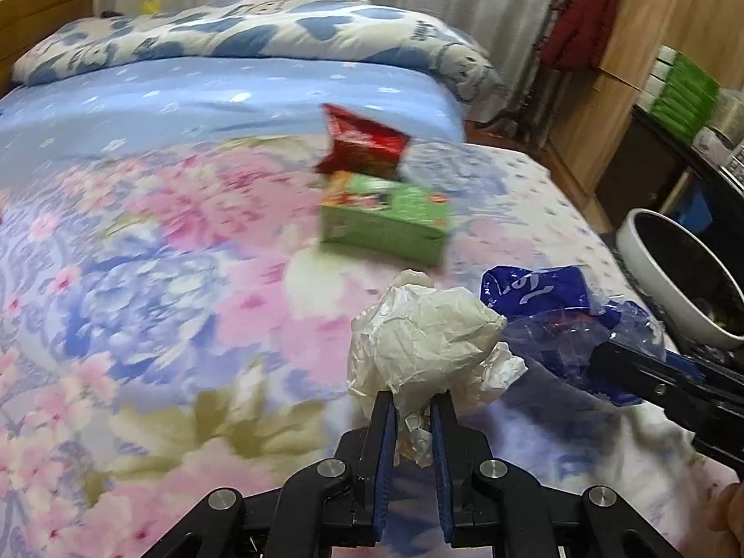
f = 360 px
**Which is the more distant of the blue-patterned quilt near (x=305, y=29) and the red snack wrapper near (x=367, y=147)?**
The blue-patterned quilt

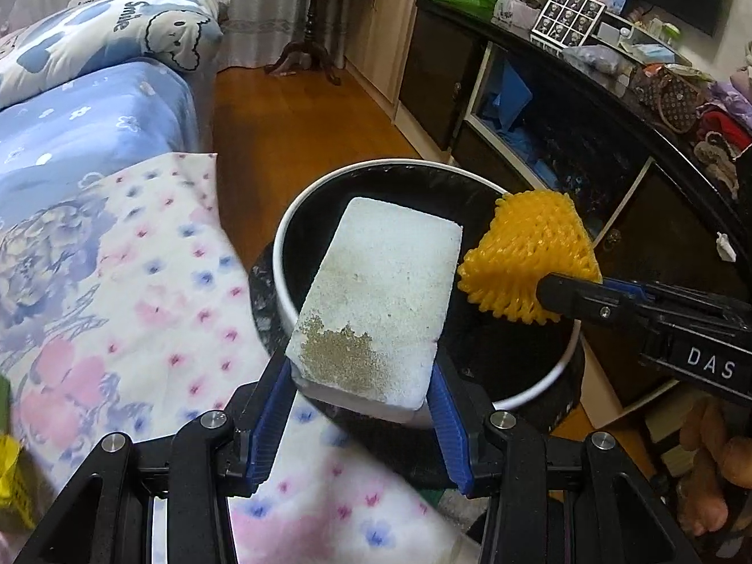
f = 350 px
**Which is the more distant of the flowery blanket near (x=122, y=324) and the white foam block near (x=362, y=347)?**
The flowery blanket

